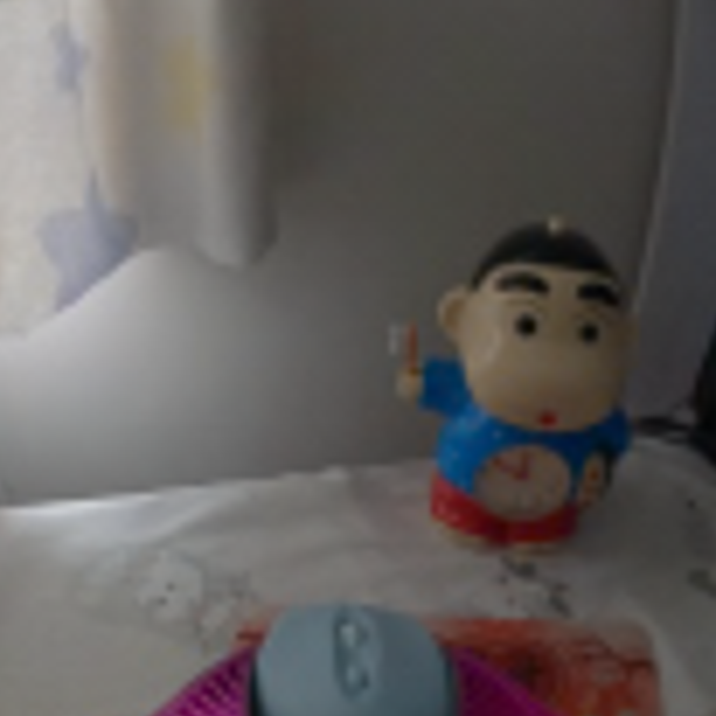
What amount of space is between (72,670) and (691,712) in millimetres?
376

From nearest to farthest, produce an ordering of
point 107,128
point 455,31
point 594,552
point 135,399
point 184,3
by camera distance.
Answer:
point 594,552
point 184,3
point 107,128
point 455,31
point 135,399

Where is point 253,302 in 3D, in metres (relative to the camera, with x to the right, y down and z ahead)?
(-0.111, -0.061, 0.644)

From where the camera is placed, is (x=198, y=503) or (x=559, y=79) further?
(x=559, y=79)

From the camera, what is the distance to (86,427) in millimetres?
664

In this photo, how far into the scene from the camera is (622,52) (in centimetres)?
58.0

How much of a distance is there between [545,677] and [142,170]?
52.6cm

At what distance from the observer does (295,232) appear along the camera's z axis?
620 mm

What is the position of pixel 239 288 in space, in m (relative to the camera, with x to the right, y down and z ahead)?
(-0.125, -0.075, 0.635)

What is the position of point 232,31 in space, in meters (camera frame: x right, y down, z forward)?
(-0.097, -0.259, 0.420)

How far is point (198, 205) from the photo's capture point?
1.715 feet

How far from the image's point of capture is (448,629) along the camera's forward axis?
344mm

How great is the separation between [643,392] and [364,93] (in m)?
0.524

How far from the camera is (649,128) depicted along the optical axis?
2.060 feet

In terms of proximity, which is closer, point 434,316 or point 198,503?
point 198,503

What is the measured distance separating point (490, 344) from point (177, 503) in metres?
0.260

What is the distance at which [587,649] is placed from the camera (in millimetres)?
327

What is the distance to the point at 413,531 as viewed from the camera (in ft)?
1.386

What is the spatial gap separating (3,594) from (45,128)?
344 millimetres

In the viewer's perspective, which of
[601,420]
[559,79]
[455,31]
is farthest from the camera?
[559,79]

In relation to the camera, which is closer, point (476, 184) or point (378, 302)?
point (476, 184)

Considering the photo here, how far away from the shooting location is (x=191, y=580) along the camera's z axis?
37.1 cm

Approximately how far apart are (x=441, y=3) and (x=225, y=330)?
0.414 m
